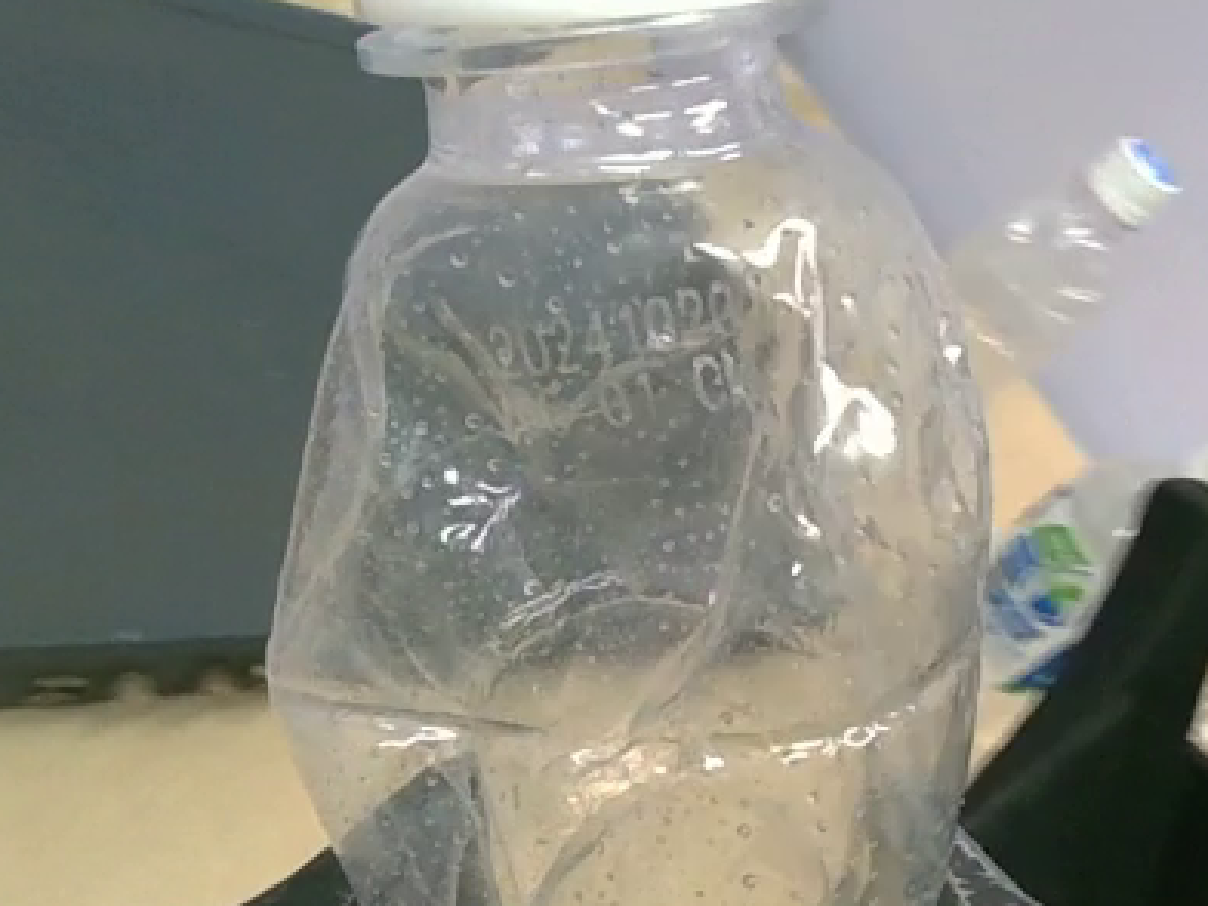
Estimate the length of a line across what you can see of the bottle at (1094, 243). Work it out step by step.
Actual size ≈ 9.7 cm
Opposite edges: (968, 324), (1177, 192)
Apparent size = √((1177 − 968)² + (324 − 192)²) = 247 px
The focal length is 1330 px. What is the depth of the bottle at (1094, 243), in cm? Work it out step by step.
Distance from the camera = focal length × actual size ÷ apparent size = 1330 × 9.7 ÷ 247 = 52.2 cm
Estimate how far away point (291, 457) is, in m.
0.43
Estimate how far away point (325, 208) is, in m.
0.50
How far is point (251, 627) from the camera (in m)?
0.39
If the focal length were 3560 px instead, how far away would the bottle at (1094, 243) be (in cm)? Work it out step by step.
Distance from the camera = focal length × actual size ÷ apparent size = 3560 × 9.7 ÷ 247 = 139.8 cm
